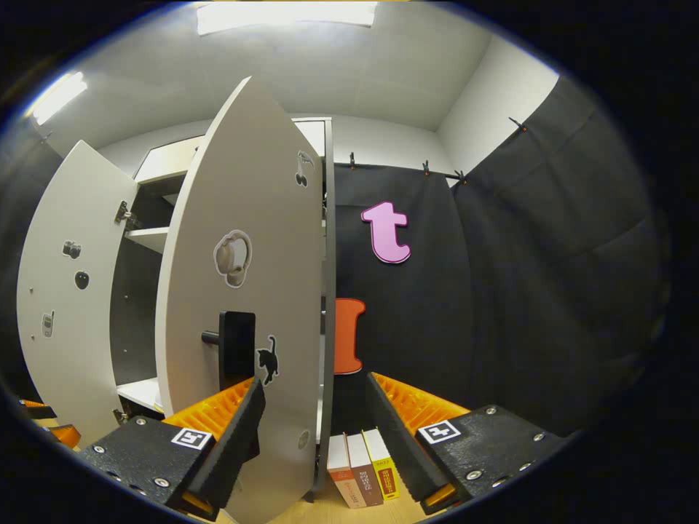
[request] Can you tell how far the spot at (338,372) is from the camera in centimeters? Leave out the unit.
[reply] 69.8
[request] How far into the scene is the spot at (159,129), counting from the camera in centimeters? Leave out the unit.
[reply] 144.6
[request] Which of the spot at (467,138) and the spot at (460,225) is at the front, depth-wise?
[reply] spot at (460,225)
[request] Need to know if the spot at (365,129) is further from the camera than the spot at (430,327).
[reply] Yes.
